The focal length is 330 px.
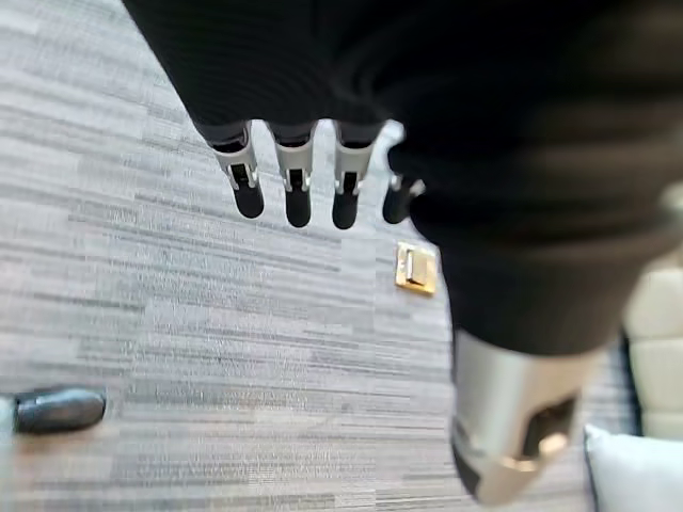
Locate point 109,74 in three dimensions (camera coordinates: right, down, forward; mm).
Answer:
(-442, -376, 623)

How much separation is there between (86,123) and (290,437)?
667 millimetres

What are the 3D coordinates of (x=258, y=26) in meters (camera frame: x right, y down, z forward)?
(-0.016, -0.046, 0.062)

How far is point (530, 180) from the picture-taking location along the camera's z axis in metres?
0.05

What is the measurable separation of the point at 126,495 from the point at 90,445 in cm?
9.2

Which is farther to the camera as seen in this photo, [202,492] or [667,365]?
[667,365]

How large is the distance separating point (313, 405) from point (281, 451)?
0.306 feet

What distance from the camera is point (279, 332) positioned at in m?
0.64

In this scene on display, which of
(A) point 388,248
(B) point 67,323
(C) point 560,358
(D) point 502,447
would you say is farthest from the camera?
(A) point 388,248

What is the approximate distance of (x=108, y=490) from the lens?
0.49m

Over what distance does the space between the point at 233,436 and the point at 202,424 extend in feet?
0.19

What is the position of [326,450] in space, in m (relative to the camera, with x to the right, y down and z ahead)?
(-0.041, 0.331, 0.635)

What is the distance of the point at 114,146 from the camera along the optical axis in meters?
0.60

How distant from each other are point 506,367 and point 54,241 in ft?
2.25

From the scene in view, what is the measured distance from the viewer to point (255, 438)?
0.59 m

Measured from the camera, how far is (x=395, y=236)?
31.65 inches

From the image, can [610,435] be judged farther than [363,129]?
Yes

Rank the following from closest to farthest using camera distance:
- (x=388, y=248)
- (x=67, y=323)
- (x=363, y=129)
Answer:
(x=363, y=129) < (x=67, y=323) < (x=388, y=248)

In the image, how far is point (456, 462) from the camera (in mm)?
103

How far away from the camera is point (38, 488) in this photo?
464 mm

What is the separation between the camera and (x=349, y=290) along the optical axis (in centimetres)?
72.3

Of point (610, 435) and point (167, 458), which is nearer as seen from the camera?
point (167, 458)

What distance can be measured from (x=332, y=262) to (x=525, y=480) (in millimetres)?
635
